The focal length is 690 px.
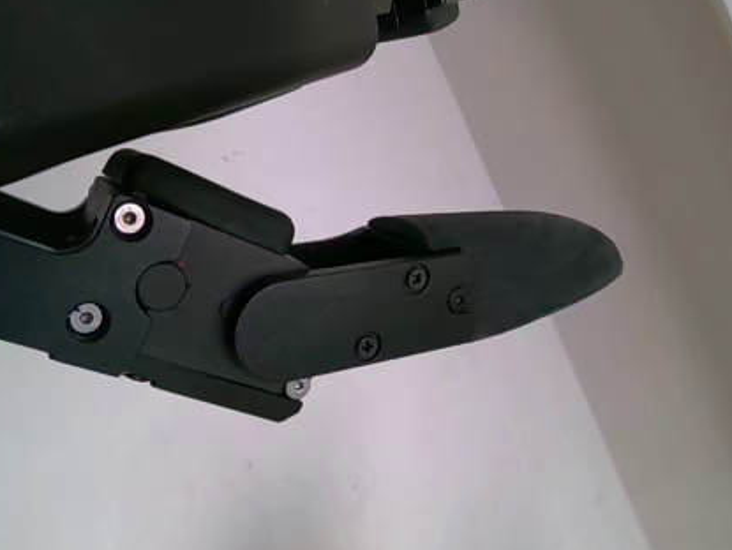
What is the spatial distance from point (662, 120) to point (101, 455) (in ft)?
1.65

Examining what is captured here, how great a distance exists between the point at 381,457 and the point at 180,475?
0.416ft

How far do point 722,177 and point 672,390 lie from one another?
19.0 cm

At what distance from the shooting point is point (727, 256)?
1.904 feet

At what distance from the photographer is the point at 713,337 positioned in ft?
1.98

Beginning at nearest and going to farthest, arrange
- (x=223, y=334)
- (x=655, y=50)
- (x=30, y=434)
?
(x=223, y=334)
(x=30, y=434)
(x=655, y=50)

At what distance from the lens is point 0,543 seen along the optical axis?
181 millimetres

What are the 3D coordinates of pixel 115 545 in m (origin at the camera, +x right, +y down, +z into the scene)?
(-0.075, 0.081, 0.209)

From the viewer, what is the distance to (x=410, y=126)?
19.52 inches

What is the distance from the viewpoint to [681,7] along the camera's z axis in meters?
0.53

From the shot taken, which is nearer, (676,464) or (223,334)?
(223,334)

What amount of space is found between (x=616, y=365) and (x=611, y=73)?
0.831ft

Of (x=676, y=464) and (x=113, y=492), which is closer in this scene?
(x=113, y=492)

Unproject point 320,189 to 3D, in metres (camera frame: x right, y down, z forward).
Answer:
(-0.025, -0.047, 0.373)

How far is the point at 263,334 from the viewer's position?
3.32 inches

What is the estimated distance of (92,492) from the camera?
207 millimetres

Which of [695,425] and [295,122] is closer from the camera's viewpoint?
[295,122]

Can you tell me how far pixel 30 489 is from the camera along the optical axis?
0.629 ft

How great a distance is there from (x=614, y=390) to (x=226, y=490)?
1.545 feet

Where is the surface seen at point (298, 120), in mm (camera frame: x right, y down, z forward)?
(-37, -85, 375)

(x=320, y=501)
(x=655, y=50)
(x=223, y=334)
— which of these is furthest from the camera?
(x=655, y=50)

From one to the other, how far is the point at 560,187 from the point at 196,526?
17.81 inches

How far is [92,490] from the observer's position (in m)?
0.21
